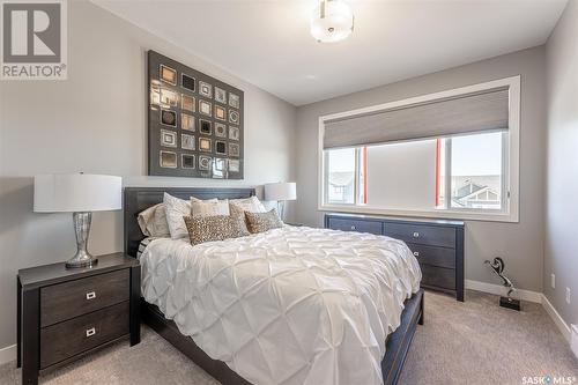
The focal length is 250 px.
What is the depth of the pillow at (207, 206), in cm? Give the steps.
Endpoints: (190, 206), (229, 207)
Physical span ≈ 38.9 cm
Apparent span = √((229 - 190)² + (207 - 206)²) = 39 px
Distance from the camera = focal length × physical span / apparent span = 250 × 38.9 / 39 = 249.4 cm
